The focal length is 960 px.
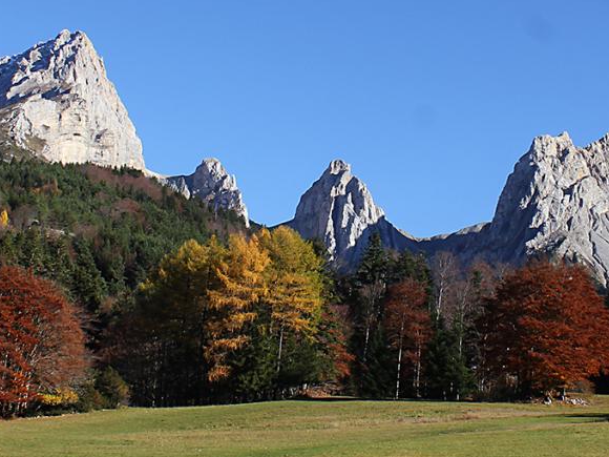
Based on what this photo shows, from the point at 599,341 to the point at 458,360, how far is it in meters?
9.10

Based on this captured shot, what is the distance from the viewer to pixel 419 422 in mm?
44843

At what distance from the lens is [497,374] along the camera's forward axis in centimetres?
6453

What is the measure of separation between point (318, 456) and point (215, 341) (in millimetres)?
38875

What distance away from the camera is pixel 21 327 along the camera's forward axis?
59638mm

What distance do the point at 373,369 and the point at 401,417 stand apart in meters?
21.9

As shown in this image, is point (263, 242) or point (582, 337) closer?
point (582, 337)

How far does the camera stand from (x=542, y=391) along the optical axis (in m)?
61.7

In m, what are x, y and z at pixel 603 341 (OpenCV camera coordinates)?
(19.58, 7.46, 64.35)

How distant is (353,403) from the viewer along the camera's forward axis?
5672cm

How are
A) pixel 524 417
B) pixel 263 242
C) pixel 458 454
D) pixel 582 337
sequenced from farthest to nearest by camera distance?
pixel 263 242, pixel 582 337, pixel 524 417, pixel 458 454

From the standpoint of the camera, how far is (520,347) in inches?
2400

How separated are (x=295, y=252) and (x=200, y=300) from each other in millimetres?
8461

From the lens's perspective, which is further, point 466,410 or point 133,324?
point 133,324

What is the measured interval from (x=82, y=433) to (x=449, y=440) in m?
19.3

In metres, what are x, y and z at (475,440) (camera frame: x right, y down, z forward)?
(5.89, 7.36, 33.66)

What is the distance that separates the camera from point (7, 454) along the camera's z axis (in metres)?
31.8

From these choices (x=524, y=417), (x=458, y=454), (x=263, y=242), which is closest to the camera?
(x=458, y=454)

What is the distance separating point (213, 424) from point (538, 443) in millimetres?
19848

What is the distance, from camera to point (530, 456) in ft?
91.1

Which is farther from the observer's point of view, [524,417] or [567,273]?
[567,273]

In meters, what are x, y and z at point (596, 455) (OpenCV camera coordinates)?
(8.17, 6.36, 27.44)

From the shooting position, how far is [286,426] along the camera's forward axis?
45.3 metres
